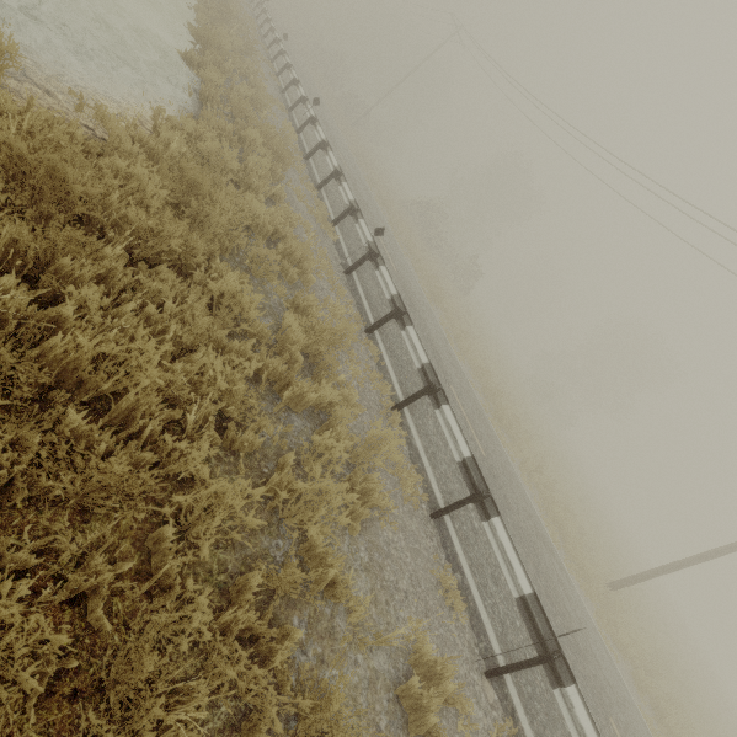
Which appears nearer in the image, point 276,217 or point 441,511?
point 441,511

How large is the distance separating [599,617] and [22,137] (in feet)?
52.5

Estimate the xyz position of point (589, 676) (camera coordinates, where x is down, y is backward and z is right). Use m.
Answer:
(5.74, -7.34, 4.13)

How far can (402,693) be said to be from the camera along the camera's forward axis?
3.58 m

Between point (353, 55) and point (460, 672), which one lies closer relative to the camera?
point (460, 672)

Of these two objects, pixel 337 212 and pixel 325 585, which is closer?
pixel 325 585

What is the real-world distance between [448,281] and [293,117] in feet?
67.1

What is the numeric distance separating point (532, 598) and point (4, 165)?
23.8 feet

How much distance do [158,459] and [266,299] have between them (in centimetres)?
330

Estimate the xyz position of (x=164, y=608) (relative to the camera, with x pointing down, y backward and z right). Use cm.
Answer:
(153, -249, -130)

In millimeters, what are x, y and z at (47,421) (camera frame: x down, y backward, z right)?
(359, -2634, -2169)

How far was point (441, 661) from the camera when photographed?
3867mm

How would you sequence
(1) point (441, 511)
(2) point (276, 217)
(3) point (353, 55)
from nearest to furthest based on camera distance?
(1) point (441, 511) < (2) point (276, 217) < (3) point (353, 55)

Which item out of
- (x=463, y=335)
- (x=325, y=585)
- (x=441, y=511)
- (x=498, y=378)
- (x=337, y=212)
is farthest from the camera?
(x=498, y=378)

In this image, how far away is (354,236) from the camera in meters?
12.0

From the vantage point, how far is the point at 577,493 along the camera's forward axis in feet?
78.4

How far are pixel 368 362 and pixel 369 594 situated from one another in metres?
4.41

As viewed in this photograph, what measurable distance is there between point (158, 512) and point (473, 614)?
4549mm

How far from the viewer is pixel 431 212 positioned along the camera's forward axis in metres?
34.5
